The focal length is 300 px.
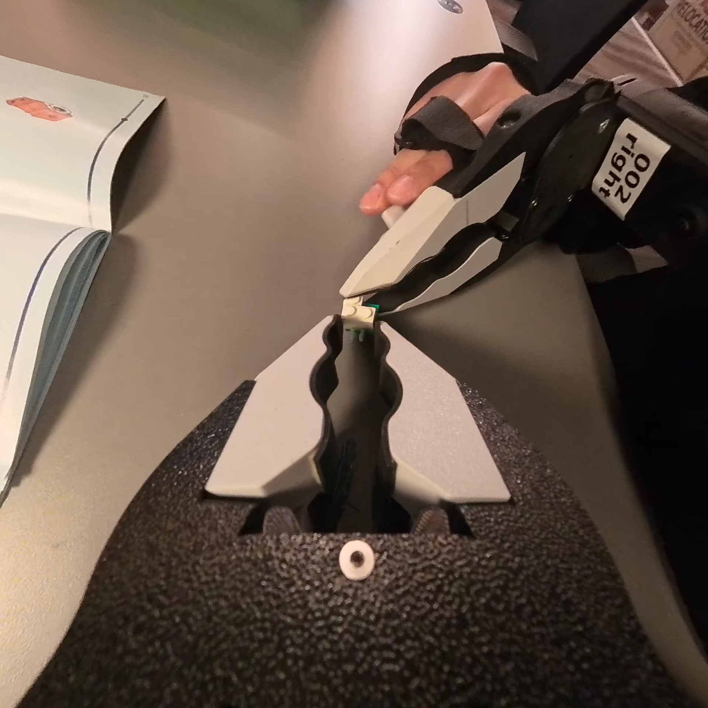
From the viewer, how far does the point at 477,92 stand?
0.503 feet

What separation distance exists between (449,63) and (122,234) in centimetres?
20.5

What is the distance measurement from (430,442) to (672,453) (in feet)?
0.620

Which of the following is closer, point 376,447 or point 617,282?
point 376,447

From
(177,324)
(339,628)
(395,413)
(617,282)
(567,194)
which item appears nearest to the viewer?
(339,628)

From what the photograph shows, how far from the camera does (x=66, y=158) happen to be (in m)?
0.148

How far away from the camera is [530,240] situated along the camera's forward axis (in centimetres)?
18.8

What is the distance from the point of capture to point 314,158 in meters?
0.217

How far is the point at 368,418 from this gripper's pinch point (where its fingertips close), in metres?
0.049

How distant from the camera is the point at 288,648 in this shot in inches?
1.60

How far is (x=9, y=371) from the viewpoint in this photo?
11.3 cm

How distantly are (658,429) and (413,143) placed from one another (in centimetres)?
21.5

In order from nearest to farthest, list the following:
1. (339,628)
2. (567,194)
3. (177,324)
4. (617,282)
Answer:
(339,628) → (177,324) → (567,194) → (617,282)

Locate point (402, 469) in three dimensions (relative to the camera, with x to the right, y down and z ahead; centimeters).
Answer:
(1.1, 2.7, 6.9)

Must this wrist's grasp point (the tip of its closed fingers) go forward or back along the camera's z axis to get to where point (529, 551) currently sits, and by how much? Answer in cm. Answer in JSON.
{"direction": "back", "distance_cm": 9.8}

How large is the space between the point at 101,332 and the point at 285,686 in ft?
0.512

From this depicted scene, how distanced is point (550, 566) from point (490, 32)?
578 millimetres

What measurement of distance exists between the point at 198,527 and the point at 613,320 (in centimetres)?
27.6

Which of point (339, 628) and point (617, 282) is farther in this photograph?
point (617, 282)

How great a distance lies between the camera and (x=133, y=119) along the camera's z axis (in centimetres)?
17.6

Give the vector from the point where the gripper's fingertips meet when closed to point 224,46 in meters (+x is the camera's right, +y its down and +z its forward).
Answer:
(-0.105, -0.233, 0.088)

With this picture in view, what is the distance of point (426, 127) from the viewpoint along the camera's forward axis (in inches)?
5.49

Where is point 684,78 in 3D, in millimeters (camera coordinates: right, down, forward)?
(3256, -2712, 2923)

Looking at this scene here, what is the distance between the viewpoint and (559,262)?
9.43 inches

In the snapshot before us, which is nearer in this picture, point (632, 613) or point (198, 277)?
point (632, 613)

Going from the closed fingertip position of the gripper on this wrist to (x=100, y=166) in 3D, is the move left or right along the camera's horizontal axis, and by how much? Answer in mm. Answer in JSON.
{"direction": "left", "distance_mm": 129}

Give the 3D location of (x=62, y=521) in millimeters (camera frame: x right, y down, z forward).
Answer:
(-108, 62, 110)
